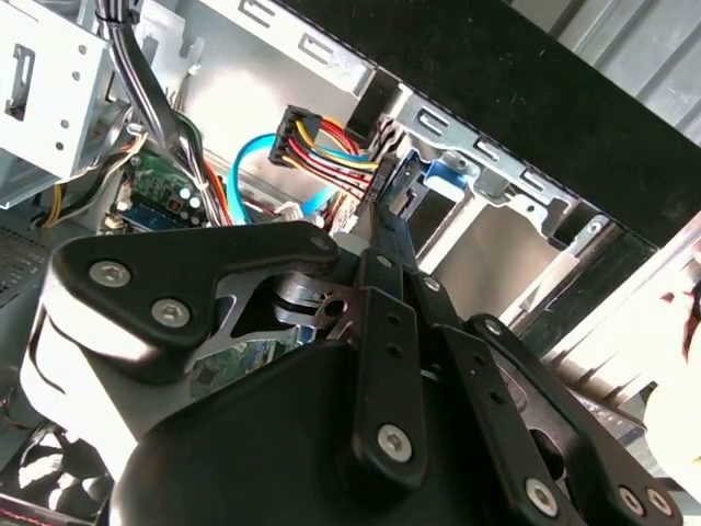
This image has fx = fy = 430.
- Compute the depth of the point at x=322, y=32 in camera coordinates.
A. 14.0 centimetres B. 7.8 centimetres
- A
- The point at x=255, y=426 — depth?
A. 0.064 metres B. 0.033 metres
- A
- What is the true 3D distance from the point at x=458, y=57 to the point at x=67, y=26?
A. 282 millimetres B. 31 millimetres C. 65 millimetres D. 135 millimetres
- D
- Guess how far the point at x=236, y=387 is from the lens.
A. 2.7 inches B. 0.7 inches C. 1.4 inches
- A
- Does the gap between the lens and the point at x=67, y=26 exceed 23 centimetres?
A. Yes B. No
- B
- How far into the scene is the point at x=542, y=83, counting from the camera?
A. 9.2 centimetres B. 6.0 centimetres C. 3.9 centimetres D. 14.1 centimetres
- D
